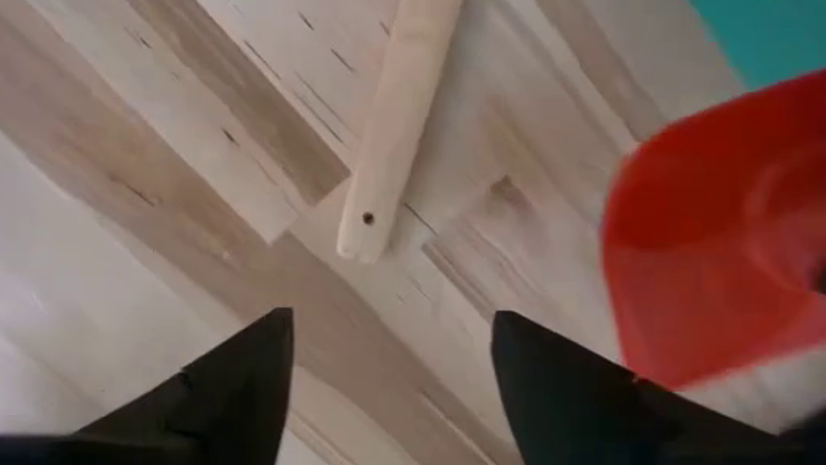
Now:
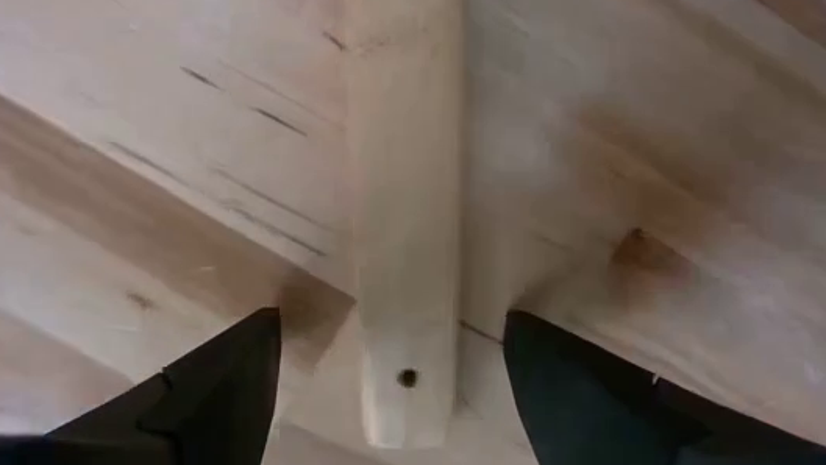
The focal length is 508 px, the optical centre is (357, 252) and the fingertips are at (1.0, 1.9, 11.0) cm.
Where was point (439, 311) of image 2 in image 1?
[394, 186]
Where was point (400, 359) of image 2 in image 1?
[367, 206]
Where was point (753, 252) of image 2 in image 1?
[558, 204]
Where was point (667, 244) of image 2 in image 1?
[519, 188]
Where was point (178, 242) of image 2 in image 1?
[263, 110]
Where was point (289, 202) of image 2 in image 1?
[334, 107]
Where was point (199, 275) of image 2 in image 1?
[267, 131]
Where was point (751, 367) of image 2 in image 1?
[545, 269]
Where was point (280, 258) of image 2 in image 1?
[319, 137]
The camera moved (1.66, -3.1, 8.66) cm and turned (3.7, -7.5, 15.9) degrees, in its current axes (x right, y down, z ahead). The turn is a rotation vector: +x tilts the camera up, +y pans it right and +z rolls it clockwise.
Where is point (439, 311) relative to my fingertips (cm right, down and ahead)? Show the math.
Match in image 1: (394, 186)
Lens distortion: small
With the camera's turn undone = (394, 186) rotated by (-3.7, 7.5, -15.9) degrees = (445, 201)
Disparity in y = 201 - 311 = -110 px
Pixels from centre = 201 - 252 = -51 px
Depth = (focal length × move down - pixels from centre × move ahead) / disparity = (508 × (-3.1) - (-51) × 8.66) / (-110) = (-1574.8 - (-441.66)) / (-110) = -1133.14 / (-110) = 10.3 cm
Right of the camera = (x - centre x) × depth / focal length = (439 - 357) × 10.3 / 508 = 1.7 cm
Down from the camera = (y - centre y) × depth / focal length = (311 - 252) × 10.3 / 508 = 1.2 cm
Offset = (right, down, depth) - fingertips = (1.7, 1.2, 10.3) - (1.0, 1.9, 11.0) = (0.7, -0.7, -0.7) cm
Would closing now pinch that exact spot? yes
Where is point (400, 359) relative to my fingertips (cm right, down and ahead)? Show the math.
Match in image 1: (367, 206)
Lens distortion: small
With the camera's turn undone = (367, 206) rotated by (-3.7, 7.5, -15.9) degrees = (424, 228)
Disparity in y = 228 - 359 = -131 px
Pixels from centre = 228 - 252 = -24 px
Depth = (focal length × move down - pixels from centre × move ahead) / disparity = (508 × (-3.1) - (-24) × 8.66) / (-131) = (-1574.8 - (-207.84)) / (-131) = -1366.96 / (-131) = 10.4 cm
Right of the camera = (x - centre x) × depth / focal length = (400 - 357) × 10.4 / 508 = 0.9 cm
Down from the camera = (y - centre y) × depth / focal length = (359 - 252) × 10.4 / 508 = 2.2 cm
Offset = (right, down, depth) - fingertips = (0.9, 2.2, 10.4) - (1.0, 1.9, 11.0) = (-0.1, 0.3, -0.6) cm
Would closing now pinch that exact spot? yes
